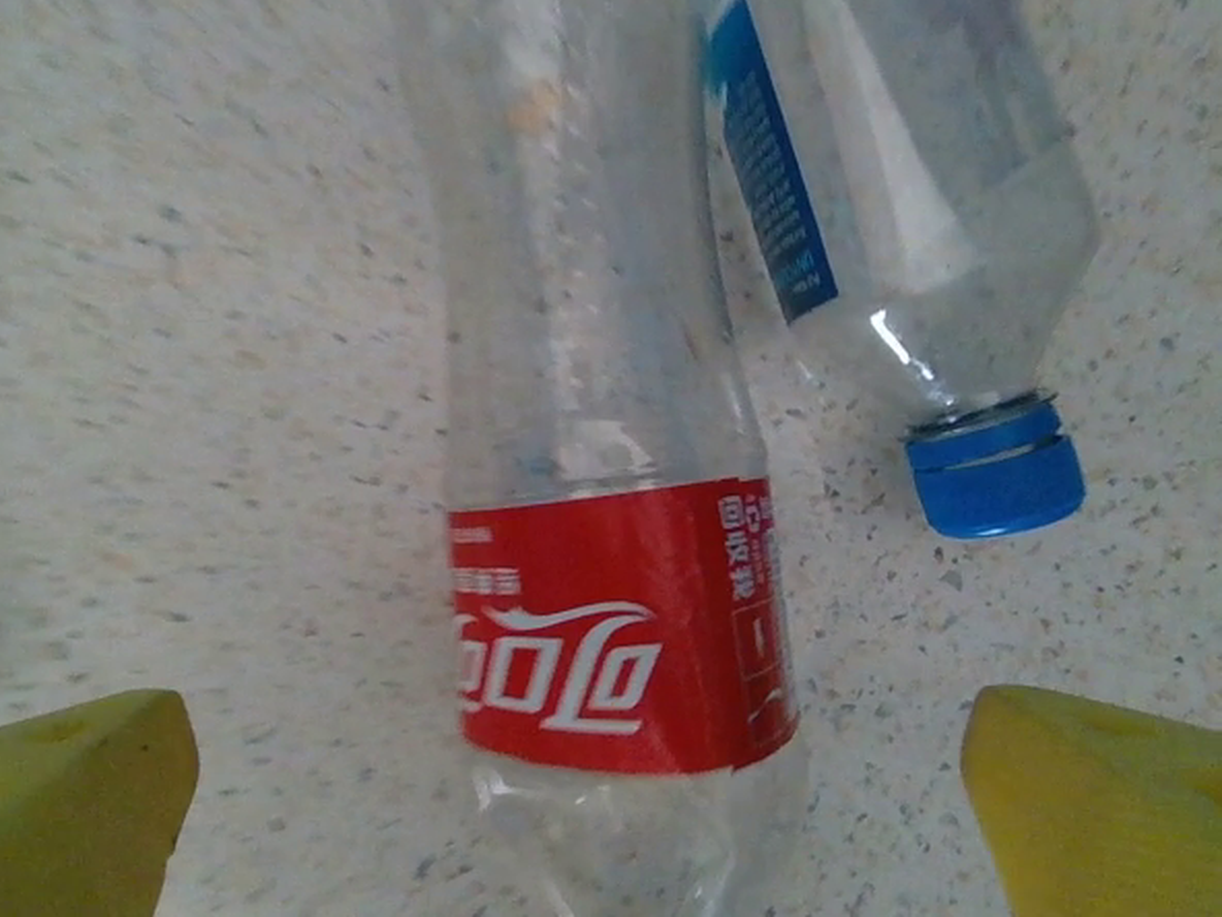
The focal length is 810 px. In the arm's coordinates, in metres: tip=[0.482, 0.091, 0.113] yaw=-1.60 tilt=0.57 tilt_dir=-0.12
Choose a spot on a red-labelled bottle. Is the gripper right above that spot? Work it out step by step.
Red-labelled bottle: at (603, 546)
Spot straight below the gripper: (561, 665)
Offset right in the image ~ 0.006 m
Offset up in the image ~ 0.020 m
Image right, in the arm's axes = (cos(yaw), sin(yaw)) = (cos(-1.60), sin(-1.60)) = (-0.029, -1.000)
Image up, in the arm's axes = (-sin(yaw), cos(yaw)) = (1.000, -0.029)
Move = offset right * image right + offset up * image up = 0.006 * (-0.029, -1.000) + 0.020 * (1.000, -0.029) = (0.020, -0.007) m
Goal = tip + move = (0.482, 0.091) + (0.020, -0.007) = (0.502, 0.084) m
Length of the move = sqrt(0.020**2 + (-0.007)**2) = 0.021 m
Lined up (within 0.02 m)? 0.021 >= 0.02, so no
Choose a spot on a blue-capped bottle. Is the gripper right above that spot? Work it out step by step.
Blue-capped bottle: at (872, 195)
Spot straight below the gripper: (561, 665)
Offset right in the image ~ 0.057 m
Offset up in the image ~ 0.082 m
Image right, in the arm's axes = (cos(yaw), sin(yaw)) = (cos(-1.60), sin(-1.60)) = (-0.029, -1.000)
Image up, in the arm's axes = (-sin(yaw), cos(yaw)) = (1.000, -0.029)
Move = offset right * image right + offset up * image up = 0.057 * (-0.029, -1.000) + 0.082 * (1.000, -0.029) = (0.080, -0.059) m
Goal = tip + move = (0.482, 0.091) + (0.080, -0.059) = (0.562, 0.032) m
Length of the move = sqrt(0.080**2 + (-0.059)**2) = 0.099 m
Lined up (within 0.02 m)? 0.099 >= 0.02, so no
